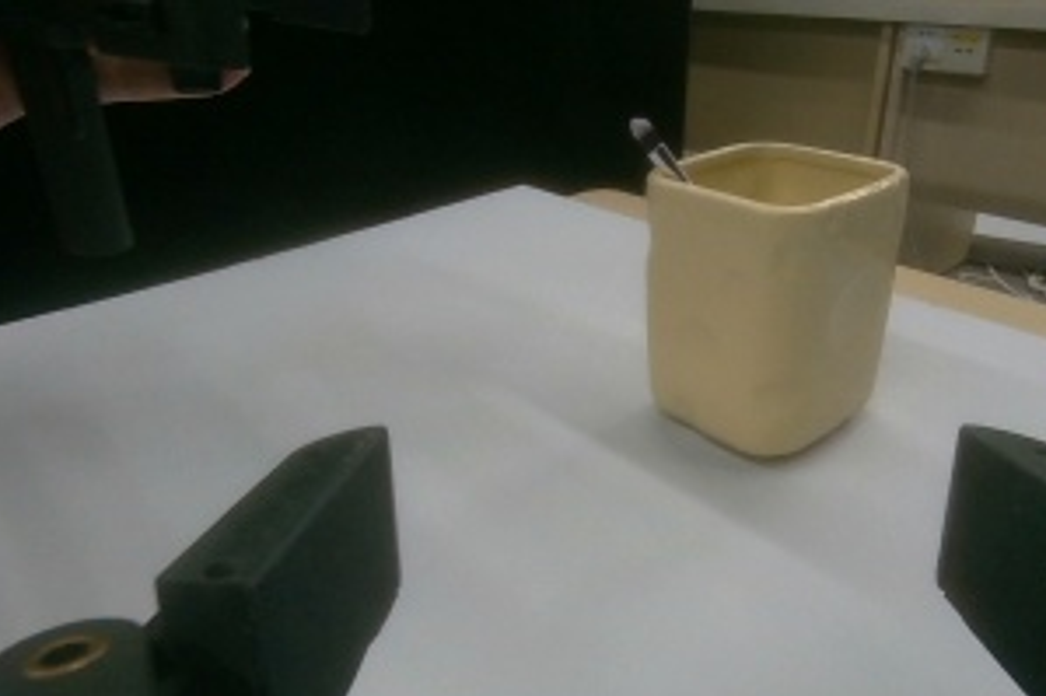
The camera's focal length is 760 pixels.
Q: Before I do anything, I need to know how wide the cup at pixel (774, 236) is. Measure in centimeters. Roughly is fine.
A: 10cm
